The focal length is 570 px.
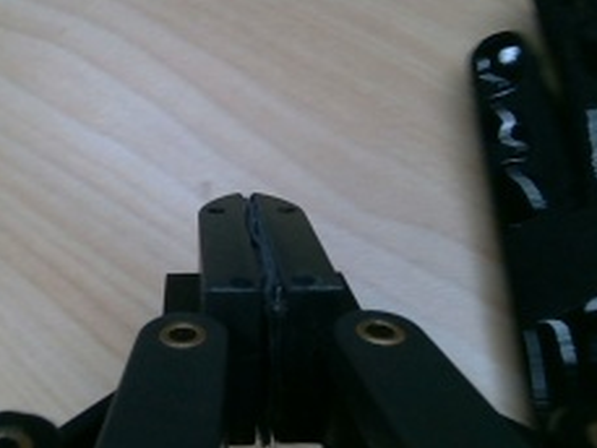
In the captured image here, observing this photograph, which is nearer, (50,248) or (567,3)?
(50,248)

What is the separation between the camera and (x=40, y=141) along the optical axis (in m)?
0.152

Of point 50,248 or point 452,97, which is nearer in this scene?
point 50,248

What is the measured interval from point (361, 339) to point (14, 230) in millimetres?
107

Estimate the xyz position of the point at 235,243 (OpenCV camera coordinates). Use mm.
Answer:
(-10, 3, 88)

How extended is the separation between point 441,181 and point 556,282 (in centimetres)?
3.9

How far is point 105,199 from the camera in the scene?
0.147 meters

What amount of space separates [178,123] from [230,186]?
26 millimetres

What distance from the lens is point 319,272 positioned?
80 millimetres

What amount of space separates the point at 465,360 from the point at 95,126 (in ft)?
0.374

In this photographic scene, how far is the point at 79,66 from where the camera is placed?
0.165 meters

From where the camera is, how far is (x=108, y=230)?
0.143 meters

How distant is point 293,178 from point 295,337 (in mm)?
84

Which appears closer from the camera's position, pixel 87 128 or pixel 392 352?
pixel 392 352

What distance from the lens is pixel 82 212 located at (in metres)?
0.144

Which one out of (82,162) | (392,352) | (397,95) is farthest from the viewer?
(397,95)

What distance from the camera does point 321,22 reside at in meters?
0.182

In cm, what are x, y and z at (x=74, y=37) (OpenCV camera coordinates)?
(-7.1, -6.0, 17.0)

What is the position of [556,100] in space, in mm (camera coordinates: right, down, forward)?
(65, -32, 157)

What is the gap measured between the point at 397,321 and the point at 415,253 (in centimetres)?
7.6

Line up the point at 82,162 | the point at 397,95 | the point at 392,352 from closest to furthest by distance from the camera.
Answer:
the point at 392,352 → the point at 82,162 → the point at 397,95

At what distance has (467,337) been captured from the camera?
14.2 cm

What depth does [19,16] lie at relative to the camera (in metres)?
0.171
